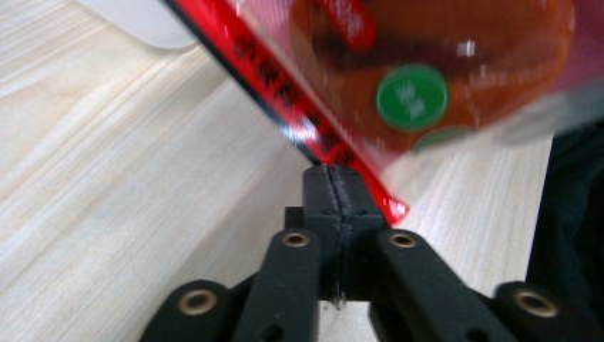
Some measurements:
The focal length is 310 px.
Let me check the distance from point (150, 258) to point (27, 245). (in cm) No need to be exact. 5
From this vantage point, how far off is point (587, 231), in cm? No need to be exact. 24
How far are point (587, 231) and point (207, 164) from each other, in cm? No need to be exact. 29
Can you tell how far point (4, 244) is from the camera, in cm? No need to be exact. 12
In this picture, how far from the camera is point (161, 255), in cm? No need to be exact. 13
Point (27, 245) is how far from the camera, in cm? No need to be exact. 12
